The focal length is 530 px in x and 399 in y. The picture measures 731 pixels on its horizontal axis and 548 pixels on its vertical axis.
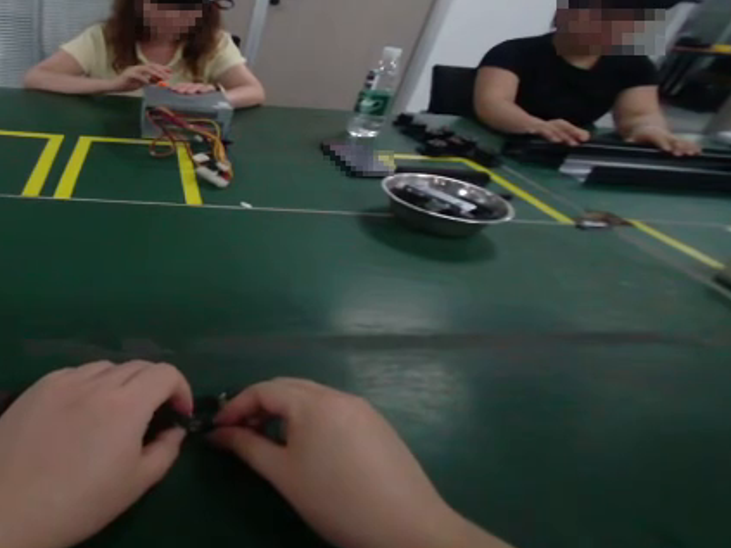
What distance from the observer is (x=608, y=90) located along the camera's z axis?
157.6 centimetres

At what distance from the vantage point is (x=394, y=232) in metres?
0.73

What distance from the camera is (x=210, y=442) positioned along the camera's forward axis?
0.37 metres

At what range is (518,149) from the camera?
116.6 cm

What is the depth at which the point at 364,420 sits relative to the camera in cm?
34.9

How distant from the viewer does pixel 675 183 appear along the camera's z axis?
46.02 inches

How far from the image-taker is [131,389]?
0.31 meters

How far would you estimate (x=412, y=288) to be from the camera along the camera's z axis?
641 millimetres

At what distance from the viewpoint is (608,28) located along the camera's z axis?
52.89 inches
